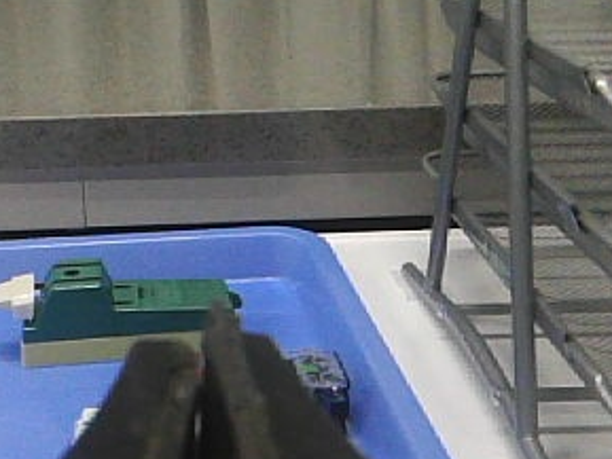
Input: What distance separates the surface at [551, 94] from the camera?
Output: Approx. 46.6 cm.
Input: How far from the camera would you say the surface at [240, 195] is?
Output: Approx. 76.1 cm.
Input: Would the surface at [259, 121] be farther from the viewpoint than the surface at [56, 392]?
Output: Yes.
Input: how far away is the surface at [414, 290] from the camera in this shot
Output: Approx. 68.3 cm.
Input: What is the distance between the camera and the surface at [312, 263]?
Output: Approx. 65.3 cm.
